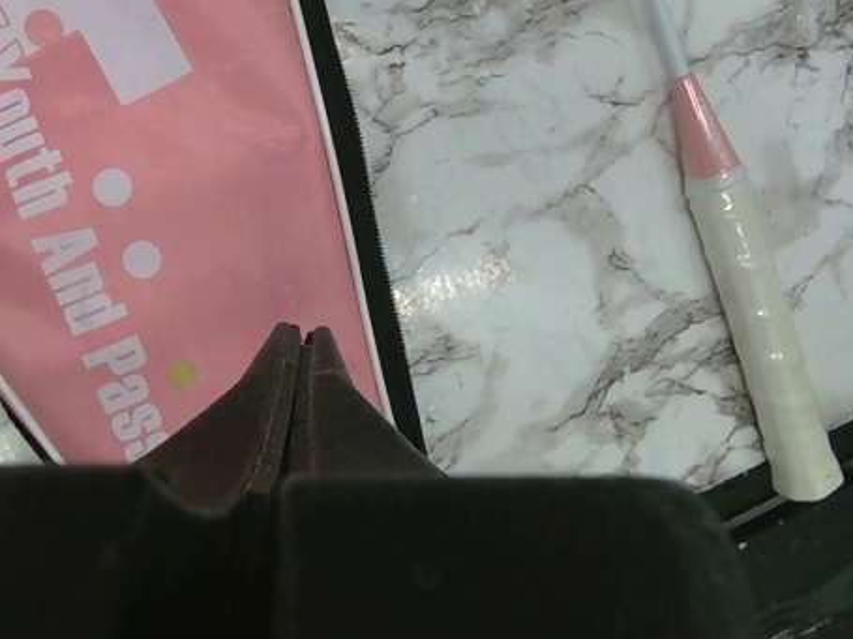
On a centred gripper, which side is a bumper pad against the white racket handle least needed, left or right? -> left
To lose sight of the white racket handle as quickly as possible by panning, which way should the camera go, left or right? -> left
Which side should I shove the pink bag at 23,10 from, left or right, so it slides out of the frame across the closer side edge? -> right
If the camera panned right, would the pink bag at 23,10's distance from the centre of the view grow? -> yes
